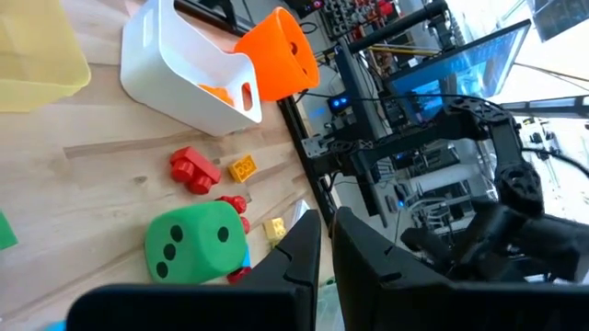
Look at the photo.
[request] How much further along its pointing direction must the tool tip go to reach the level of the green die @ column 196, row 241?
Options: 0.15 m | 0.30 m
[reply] 0.15 m
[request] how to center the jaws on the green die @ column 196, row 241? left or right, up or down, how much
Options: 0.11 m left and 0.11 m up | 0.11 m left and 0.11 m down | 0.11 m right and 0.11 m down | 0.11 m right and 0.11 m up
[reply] 0.11 m left and 0.11 m down
